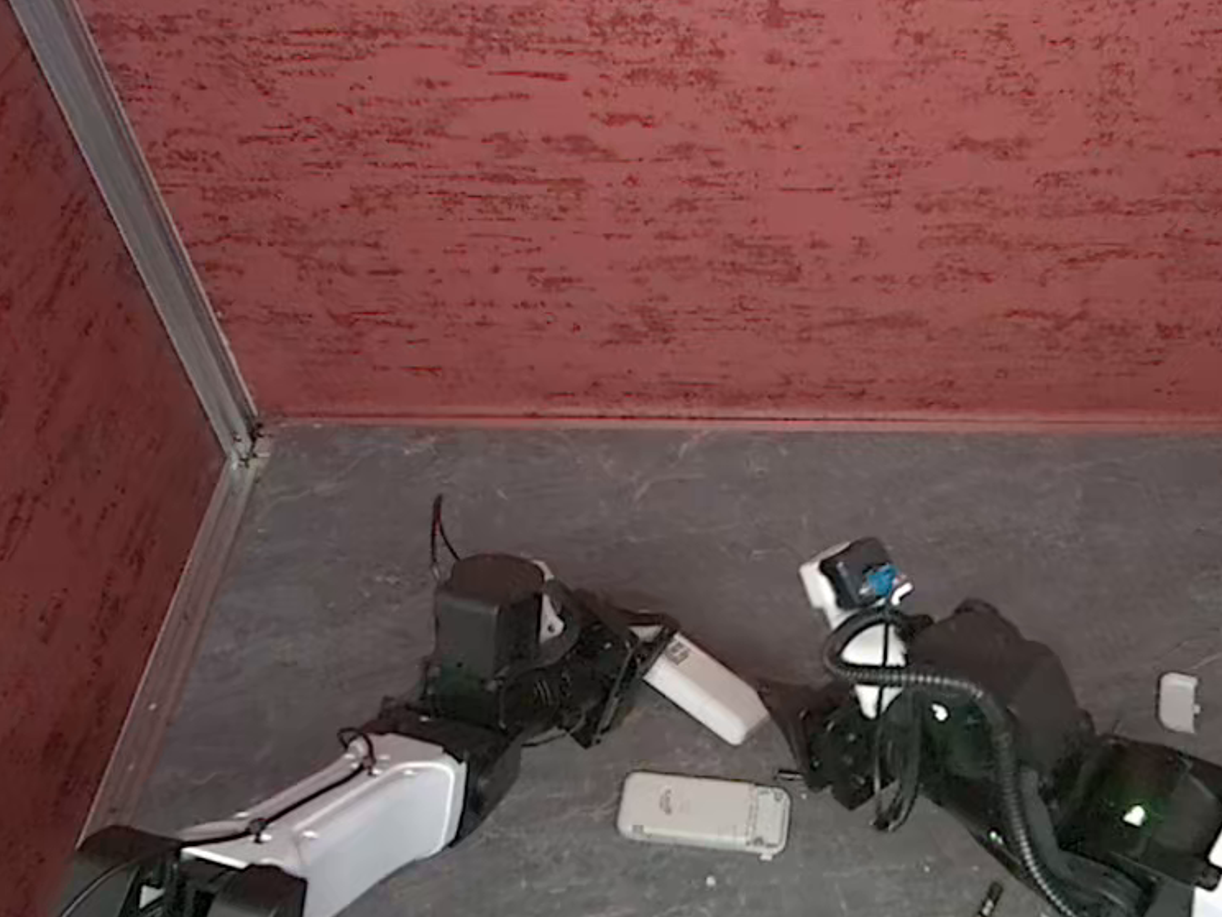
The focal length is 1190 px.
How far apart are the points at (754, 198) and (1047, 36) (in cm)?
27.4
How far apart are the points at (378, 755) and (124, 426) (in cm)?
60.4
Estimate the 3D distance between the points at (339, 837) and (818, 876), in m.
0.470
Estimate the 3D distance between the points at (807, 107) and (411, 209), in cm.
36.8
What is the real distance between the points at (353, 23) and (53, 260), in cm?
30.9
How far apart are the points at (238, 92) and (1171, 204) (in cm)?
81.1
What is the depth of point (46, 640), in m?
0.946
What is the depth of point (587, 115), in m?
0.997
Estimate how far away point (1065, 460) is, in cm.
122.0
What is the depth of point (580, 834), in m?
0.945
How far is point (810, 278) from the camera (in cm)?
112.6
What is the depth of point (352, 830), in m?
0.563
